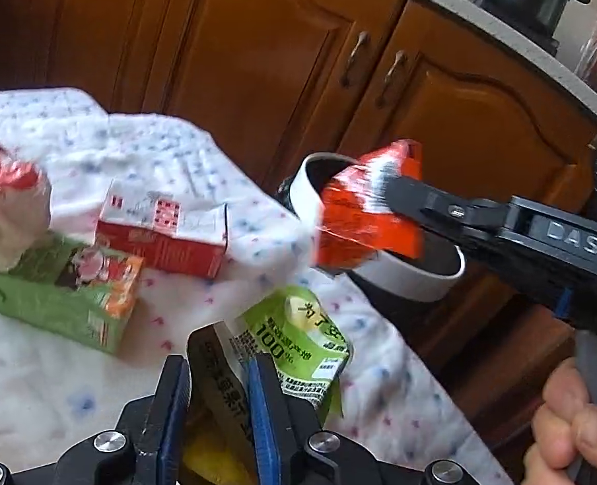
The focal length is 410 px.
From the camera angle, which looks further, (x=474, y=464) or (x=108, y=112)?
(x=108, y=112)

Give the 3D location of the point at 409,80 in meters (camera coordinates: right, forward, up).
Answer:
(0.201, 0.649, 0.275)

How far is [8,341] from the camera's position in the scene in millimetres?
166

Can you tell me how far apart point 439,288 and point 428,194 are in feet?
0.61

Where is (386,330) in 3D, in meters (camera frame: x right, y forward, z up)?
(0.068, 0.302, -0.066)

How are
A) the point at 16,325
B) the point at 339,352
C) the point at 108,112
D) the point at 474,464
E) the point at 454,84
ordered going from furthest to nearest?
the point at 108,112, the point at 454,84, the point at 474,464, the point at 16,325, the point at 339,352

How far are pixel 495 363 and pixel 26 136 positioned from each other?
886 millimetres

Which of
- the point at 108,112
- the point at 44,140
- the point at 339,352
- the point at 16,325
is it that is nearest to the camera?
the point at 339,352

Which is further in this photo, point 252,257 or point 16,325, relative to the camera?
point 252,257

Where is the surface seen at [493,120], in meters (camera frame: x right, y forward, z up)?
(0.341, 0.619, 0.206)

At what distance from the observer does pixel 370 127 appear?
0.71 meters

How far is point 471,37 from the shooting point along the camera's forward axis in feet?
1.87

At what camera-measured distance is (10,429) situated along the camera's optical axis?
0.14 metres

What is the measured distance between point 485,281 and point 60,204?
726 mm

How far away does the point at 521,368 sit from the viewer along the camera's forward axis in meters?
0.66

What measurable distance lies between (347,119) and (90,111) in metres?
0.44

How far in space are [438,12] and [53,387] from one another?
710mm

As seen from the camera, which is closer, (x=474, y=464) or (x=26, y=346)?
(x=26, y=346)

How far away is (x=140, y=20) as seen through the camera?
30.27 inches

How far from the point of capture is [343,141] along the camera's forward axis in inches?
29.06

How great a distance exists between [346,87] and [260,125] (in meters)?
0.19

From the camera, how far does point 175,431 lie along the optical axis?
0.256ft

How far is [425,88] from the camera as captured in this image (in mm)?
644
